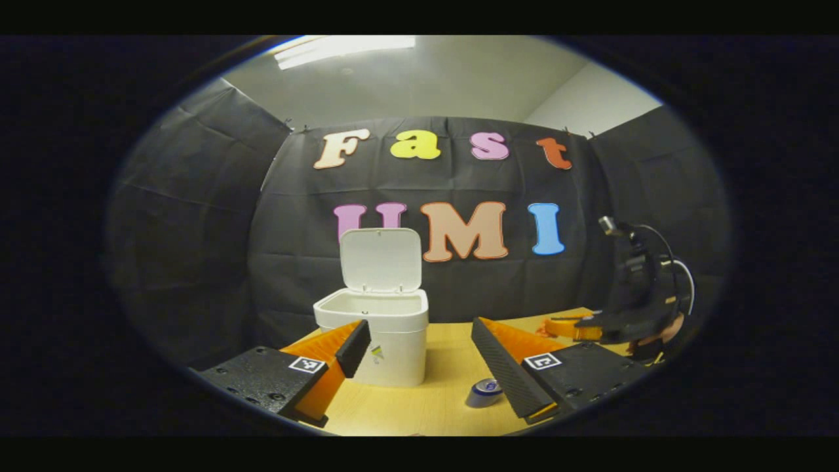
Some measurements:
Input: Quick check: the lid at (x=380, y=250) wider than 0.13 meters? Reply YES or NO.
Output: YES
Input: what is distance of the lid at (x=380, y=250) to the camera
Output: Approx. 0.486 meters
Input: What's the depth of the white plastic desktop bin at (x=383, y=299) in this frame?
Output: Approx. 0.497 meters
